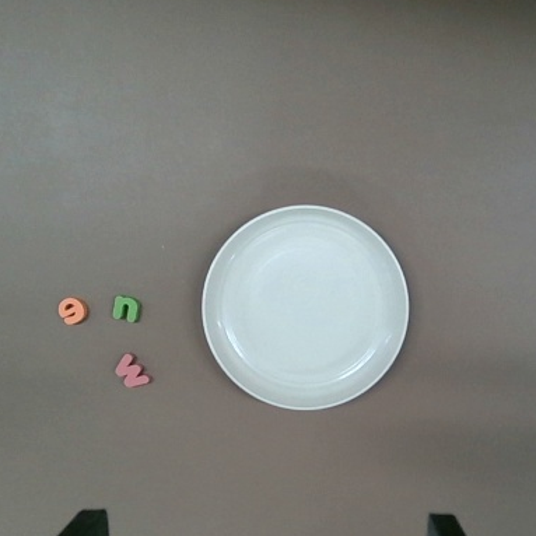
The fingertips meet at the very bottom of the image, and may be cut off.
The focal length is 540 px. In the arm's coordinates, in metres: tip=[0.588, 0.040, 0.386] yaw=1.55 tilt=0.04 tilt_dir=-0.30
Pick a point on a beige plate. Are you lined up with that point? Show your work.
Beige plate: pixel (305, 308)
Spot straight below the gripper: (298, 328)
Offset right in the picture: about 0.008 m
Offset up in the picture: about 0.020 m
Picture right, in the arm's axes = (cos(yaw), sin(yaw)) = (cos(1.55), sin(1.55)) = (0.021, 1.000)
Picture up, in the arm's axes = (-sin(yaw), cos(yaw)) = (-1.000, 0.021)
Move = offset right * picture right + offset up * picture up = 0.008 * (0.021, 1.000) + 0.020 * (-1.000, 0.021) = (-0.020, 0.008) m
Target = tip + move = (0.588, 0.040) + (-0.020, 0.008) = (0.568, 0.048) m
Length of the move = sqrt((-0.020)^2 + 0.008^2) = 0.022 m
Lined up (within 0.02 m)? 0.022 >= 0.02, so no
